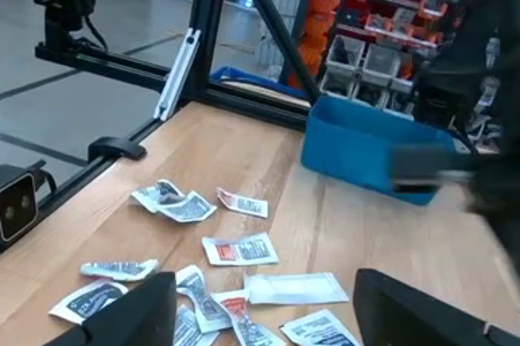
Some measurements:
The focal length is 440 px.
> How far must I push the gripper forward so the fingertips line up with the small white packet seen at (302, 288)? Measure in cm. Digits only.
21.8
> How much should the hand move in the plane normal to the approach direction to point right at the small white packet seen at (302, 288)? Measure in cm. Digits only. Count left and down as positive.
[-5.3, +13.1]
